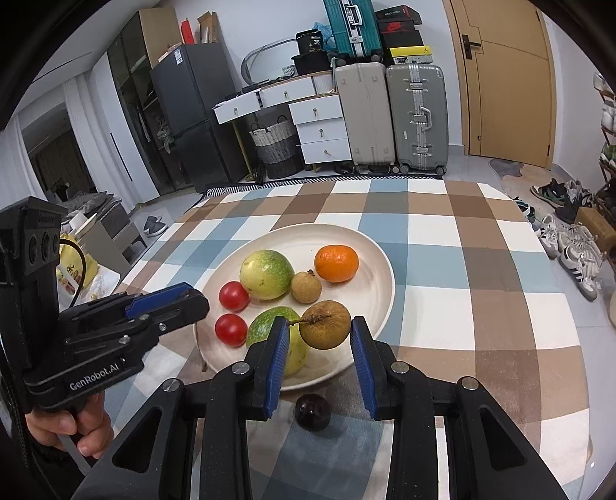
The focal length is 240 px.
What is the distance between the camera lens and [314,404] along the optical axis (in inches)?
5.37

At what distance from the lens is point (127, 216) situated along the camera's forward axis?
1.348 meters

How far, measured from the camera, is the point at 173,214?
193.7 cm

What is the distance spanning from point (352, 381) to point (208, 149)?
2112mm

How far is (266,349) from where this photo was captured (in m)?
0.092

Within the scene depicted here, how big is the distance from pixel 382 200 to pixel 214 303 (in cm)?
27.1

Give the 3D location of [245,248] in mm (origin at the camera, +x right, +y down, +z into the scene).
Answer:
(-91, -22, 279)

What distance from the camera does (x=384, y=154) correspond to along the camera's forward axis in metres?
1.376

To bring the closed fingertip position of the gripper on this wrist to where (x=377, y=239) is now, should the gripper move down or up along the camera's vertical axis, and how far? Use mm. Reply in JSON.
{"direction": "up", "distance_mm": 70}

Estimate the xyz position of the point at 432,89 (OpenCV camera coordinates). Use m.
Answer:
(0.634, -0.997, 0.939)

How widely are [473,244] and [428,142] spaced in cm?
128.5

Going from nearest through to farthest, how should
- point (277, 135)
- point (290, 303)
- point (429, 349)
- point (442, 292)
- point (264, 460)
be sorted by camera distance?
point (264, 460) < point (429, 349) < point (442, 292) < point (290, 303) < point (277, 135)

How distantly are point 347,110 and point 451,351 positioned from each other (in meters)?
1.494

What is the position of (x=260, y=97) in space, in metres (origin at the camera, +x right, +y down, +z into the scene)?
(-0.408, -1.159, 1.279)

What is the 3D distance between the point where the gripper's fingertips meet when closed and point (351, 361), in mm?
39

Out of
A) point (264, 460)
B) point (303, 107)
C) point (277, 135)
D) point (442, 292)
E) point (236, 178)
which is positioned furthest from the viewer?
point (236, 178)

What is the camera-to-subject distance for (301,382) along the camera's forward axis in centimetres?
15.4

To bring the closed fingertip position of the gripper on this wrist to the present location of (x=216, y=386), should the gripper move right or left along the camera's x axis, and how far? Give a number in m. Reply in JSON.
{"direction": "left", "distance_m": 0.036}

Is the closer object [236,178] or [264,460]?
[264,460]

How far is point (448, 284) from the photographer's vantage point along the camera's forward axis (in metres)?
0.206

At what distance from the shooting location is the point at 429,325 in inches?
7.15

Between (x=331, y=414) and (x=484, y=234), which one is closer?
(x=331, y=414)

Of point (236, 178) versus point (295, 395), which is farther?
point (236, 178)

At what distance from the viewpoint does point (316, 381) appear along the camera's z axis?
142 millimetres

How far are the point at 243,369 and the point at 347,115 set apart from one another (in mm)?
1550

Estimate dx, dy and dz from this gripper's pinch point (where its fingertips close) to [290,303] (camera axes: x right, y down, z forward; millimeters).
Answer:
(-30, 0, 101)

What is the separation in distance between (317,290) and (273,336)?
11.3 centimetres
